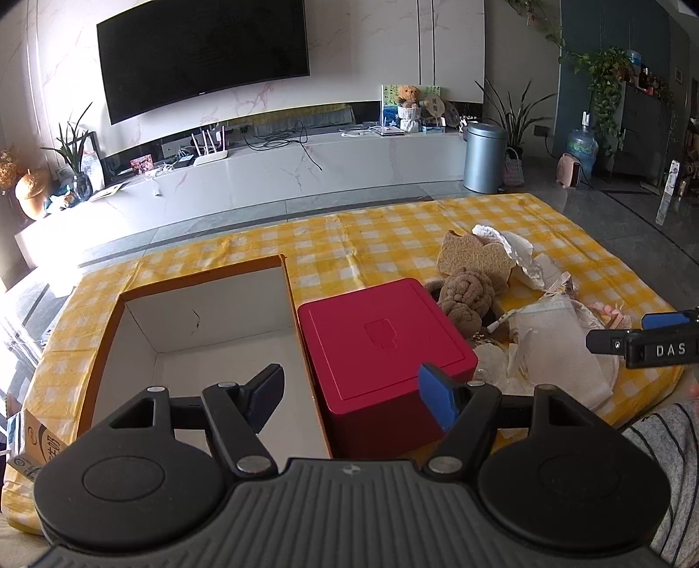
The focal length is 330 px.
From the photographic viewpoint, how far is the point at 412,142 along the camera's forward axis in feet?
5.491

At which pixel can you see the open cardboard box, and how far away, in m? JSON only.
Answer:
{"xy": [210, 332], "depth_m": 0.379}

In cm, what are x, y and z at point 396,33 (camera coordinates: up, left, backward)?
(149.7, -26.3, -144.2)

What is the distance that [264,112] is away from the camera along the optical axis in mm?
1615

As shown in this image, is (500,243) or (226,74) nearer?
(500,243)

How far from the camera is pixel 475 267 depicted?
1.433ft

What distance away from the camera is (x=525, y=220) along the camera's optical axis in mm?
619

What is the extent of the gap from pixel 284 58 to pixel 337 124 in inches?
21.77

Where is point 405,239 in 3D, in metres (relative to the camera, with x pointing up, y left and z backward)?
(0.091, -0.097, -0.568)

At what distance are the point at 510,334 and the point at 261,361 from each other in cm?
30.7

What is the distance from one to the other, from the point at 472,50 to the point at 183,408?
2305mm

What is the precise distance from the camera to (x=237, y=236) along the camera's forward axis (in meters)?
0.618

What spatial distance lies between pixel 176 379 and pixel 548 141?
2.826 metres

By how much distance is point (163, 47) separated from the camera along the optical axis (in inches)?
44.37

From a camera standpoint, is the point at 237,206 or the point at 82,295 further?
the point at 237,206

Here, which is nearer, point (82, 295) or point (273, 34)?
point (82, 295)

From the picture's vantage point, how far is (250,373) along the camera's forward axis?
35.7 centimetres

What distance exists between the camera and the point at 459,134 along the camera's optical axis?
5.615 feet
